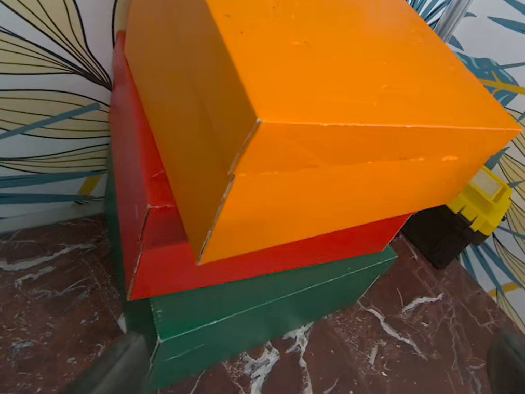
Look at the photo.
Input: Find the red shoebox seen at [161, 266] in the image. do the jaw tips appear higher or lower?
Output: lower
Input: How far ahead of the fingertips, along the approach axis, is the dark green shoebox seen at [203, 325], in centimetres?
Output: 15.4
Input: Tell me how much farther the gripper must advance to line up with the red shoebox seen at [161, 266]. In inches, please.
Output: 6.1
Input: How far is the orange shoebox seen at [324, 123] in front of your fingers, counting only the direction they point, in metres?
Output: 0.109
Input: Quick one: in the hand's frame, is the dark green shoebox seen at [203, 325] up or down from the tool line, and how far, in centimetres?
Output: down 19.5
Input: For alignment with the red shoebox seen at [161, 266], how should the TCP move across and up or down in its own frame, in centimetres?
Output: left 12.8, down 12.8
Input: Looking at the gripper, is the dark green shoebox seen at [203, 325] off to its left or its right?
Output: left
